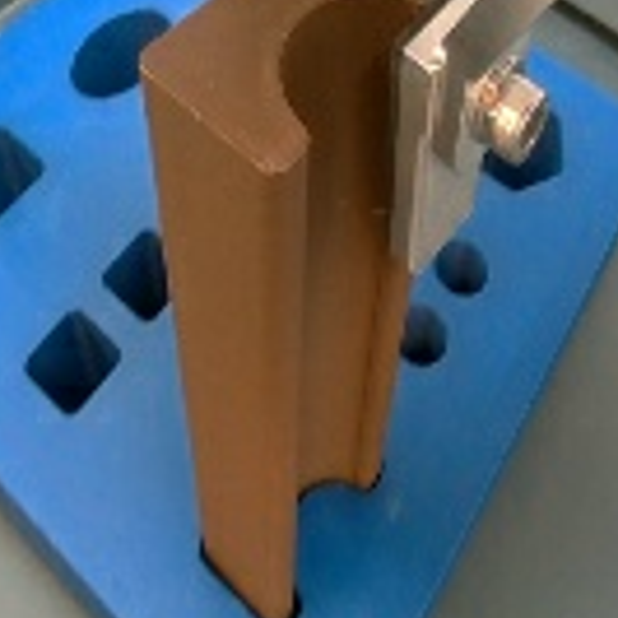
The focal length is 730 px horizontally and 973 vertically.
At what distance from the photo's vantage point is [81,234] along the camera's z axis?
25.2cm

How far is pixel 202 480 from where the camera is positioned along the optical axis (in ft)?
0.580

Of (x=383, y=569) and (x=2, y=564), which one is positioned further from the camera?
(x=2, y=564)

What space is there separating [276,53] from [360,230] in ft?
0.149

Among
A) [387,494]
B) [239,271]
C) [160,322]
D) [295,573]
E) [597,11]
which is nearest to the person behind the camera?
[239,271]

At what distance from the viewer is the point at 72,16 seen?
302mm

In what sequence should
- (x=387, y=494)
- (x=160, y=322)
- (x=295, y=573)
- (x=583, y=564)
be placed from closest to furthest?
(x=295, y=573)
(x=387, y=494)
(x=160, y=322)
(x=583, y=564)

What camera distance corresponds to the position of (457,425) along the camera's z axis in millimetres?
225

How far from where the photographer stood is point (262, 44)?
11.7 centimetres

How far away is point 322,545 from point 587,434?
0.131m

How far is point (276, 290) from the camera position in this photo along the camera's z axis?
0.120 metres

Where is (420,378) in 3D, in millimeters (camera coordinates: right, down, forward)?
(36, 17, 232)

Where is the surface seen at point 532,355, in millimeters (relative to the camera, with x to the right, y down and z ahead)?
(74, 12, 238)

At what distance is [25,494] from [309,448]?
84 mm

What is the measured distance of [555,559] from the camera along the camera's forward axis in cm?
26.0

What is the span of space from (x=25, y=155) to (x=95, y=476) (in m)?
0.109

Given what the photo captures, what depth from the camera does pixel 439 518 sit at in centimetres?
21.2

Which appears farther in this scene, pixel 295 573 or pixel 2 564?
pixel 2 564

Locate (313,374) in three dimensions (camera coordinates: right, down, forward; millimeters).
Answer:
(1, 12, 174)

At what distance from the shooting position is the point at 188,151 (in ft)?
0.378

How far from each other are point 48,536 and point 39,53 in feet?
0.512
